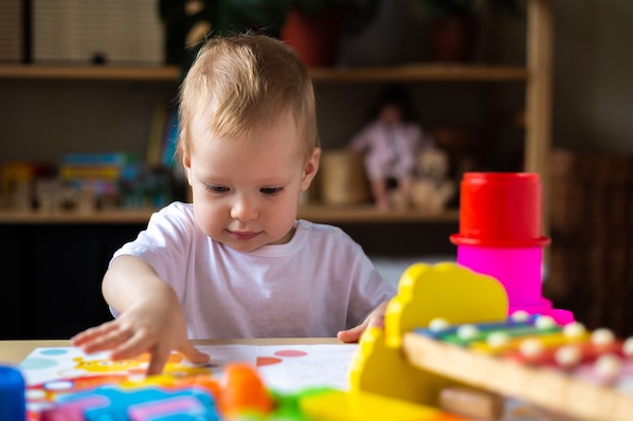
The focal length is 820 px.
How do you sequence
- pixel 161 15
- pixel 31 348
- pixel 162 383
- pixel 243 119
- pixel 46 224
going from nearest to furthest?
pixel 162 383 → pixel 31 348 → pixel 243 119 → pixel 161 15 → pixel 46 224

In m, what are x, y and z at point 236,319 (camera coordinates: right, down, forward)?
(-0.10, 0.14, 1.03)

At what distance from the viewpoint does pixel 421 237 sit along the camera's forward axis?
2964mm

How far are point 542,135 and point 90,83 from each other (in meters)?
1.53

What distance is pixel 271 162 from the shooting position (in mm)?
922

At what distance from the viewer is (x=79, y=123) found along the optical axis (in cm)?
285

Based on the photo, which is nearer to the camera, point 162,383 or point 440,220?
point 162,383

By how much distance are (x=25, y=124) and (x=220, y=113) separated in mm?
2138

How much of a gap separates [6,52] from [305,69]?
184 centimetres

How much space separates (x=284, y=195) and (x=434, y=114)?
2.05 metres

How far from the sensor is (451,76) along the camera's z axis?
2.55m

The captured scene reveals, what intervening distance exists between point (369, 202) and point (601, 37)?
3.43ft

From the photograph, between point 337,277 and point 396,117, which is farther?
point 396,117

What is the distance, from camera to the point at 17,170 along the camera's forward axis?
261 centimetres

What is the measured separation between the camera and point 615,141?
2.93 m

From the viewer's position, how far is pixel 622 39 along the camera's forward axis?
115 inches

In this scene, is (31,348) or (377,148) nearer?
(31,348)

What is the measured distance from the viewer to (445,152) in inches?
104

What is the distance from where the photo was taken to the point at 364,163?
265cm

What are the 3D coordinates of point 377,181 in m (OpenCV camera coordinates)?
(0.19, -0.09, 2.60)

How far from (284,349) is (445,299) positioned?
0.21 m

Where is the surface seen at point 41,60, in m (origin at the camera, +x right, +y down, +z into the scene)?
(-0.87, -0.47, 2.59)

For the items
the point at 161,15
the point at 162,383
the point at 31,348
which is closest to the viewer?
the point at 162,383
